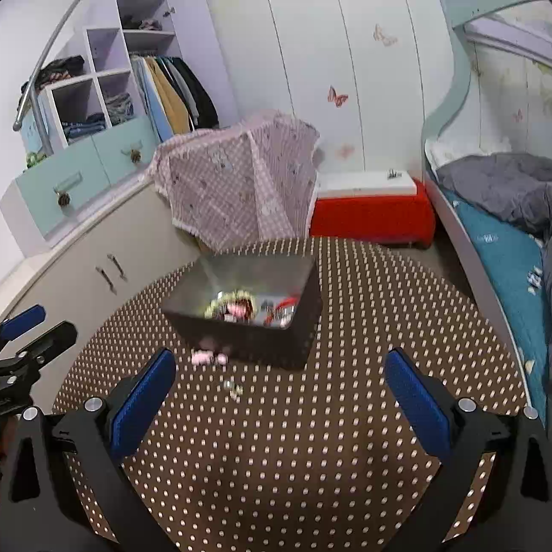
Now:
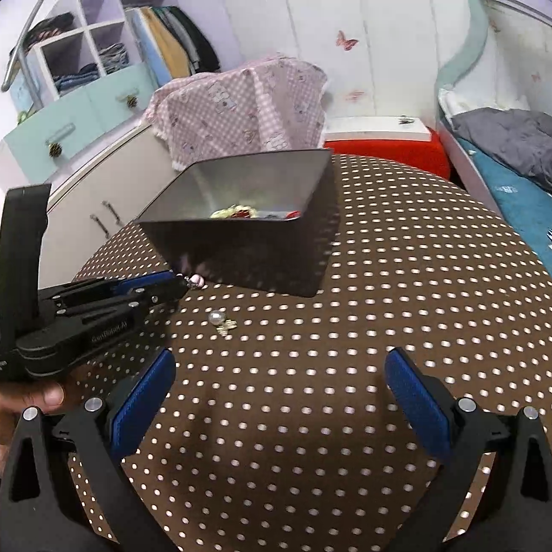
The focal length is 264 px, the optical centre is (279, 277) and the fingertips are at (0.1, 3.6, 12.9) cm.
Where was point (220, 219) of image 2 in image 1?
[230, 322]
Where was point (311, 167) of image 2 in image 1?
[301, 268]
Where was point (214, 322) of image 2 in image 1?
[227, 388]
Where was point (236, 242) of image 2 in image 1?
[241, 333]
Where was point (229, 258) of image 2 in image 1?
[235, 341]
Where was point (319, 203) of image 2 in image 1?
[305, 304]
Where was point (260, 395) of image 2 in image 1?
[266, 454]
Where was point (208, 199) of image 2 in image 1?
[213, 284]
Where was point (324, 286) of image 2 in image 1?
[309, 362]
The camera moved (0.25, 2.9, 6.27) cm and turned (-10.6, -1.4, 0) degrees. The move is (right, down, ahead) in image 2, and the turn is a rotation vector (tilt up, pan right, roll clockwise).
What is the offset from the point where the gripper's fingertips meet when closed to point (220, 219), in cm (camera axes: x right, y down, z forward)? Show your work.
Same point in image 1: (230, 322)
Lens distortion: small
With the camera's turn undone = (230, 322) rotated by (10.6, 1.4, 0) degrees = (237, 273)
Disparity in y = 273 − 219 = 54 px
Pixels from centre = 273 − 277 = -4 px
Depth = (focal length × move down − pixels from centre × move ahead) / disparity = (264 × 2.9 − (-4) × 6.27) / 54 = (765.6 − (-25.08)) / 54 = 790.68 / 54 = 14.6 cm
Right of the camera ≈ -3.4 cm
Down from the camera ≈ -3.3 cm
Offset = (right, down, depth) − fingertips = (-3.4, -3.3, 14.6) − (0.1, 3.6, 12.9) = (-3.5, -6.9, 1.7) cm
If I closed now, would that point be between the fingertips? no
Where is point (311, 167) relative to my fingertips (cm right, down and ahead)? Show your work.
Same point in image 1: (301, 268)
Lens distortion: too large to triangulate
Depth ≈ 20.1 cm
Right of the camera ≈ 2.7 cm
Down from the camera ≈ -9.0 cm
Offset = (right, down, depth) − fingertips = (2.7, -9.0, 20.1) − (0.1, 3.6, 12.9) = (2.6, -12.6, 7.2) cm
If I closed now, would that point be between the fingertips? no
